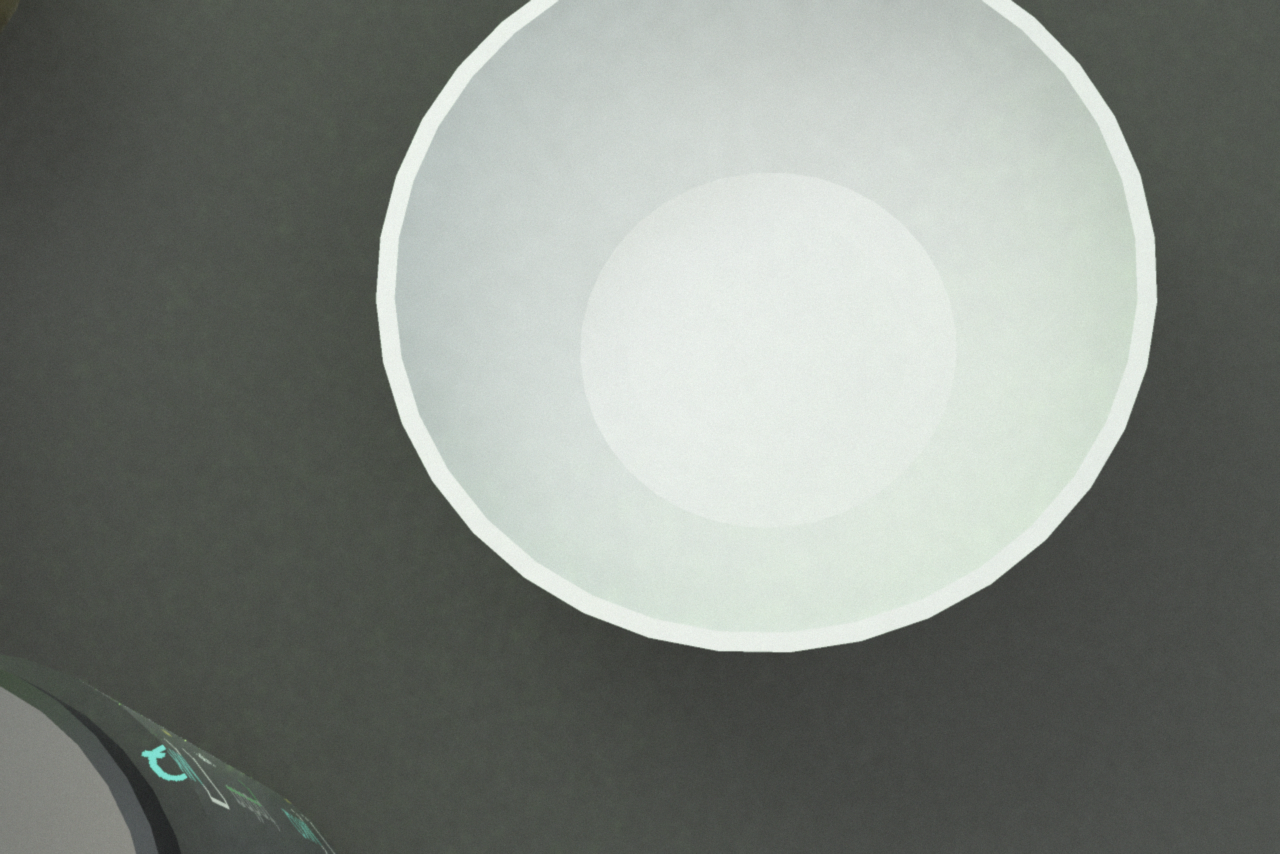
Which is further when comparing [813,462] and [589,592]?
[813,462]

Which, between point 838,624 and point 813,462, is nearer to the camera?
point 838,624

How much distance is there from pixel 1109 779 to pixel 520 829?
0.099m

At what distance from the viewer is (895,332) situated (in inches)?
15.40

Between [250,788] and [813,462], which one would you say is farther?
[813,462]

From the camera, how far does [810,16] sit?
0.385 m

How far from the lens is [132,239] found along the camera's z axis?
16.25 inches

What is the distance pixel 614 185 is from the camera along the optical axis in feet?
1.304

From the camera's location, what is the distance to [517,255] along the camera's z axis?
38.9 centimetres

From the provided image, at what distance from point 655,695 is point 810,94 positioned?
0.361ft

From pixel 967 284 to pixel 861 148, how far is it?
3.1cm

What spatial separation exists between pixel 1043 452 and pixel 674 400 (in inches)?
2.65

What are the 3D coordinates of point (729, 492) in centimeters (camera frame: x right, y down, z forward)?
(1.6, 1.1, 38.5)

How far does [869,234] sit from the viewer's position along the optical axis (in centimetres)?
39.7

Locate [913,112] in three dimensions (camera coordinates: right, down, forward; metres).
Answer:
(0.048, -0.055, 0.389)

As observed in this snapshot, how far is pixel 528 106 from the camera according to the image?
38.3 centimetres

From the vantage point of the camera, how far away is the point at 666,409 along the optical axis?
0.390 m

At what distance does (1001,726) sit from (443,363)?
0.368ft

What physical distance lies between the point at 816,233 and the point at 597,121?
0.145 feet

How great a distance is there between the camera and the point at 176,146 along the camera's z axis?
418mm

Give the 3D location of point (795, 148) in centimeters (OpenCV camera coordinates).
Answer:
(2.8, -5.0, 39.9)
